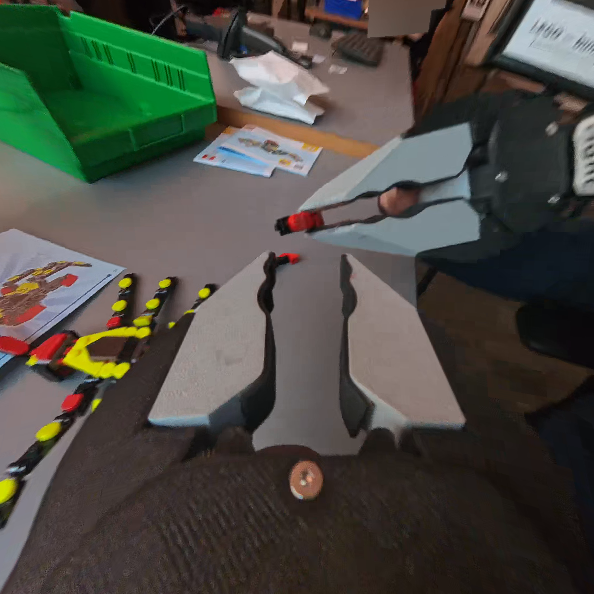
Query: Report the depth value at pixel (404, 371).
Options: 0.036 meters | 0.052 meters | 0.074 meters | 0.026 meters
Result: 0.074 meters
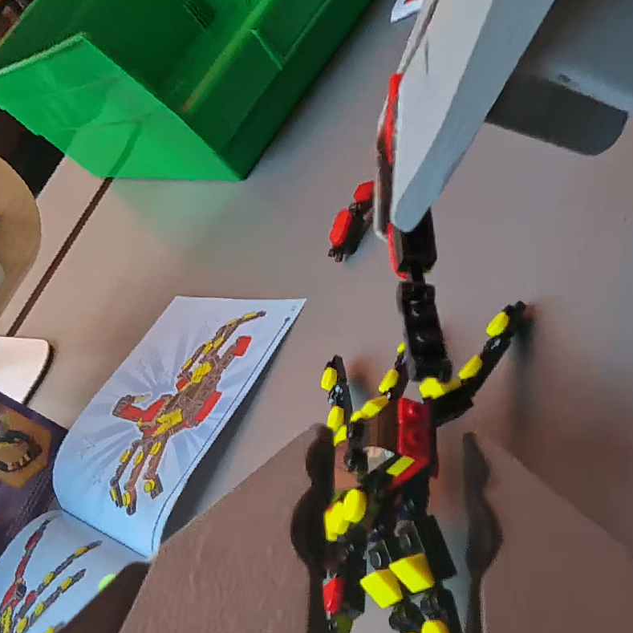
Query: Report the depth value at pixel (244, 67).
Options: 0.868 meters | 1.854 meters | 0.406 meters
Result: 0.406 meters
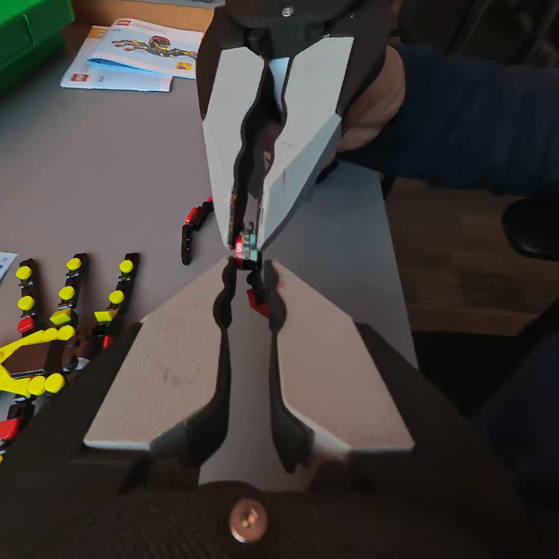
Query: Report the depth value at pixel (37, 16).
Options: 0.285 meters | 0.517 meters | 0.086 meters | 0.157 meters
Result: 0.285 meters
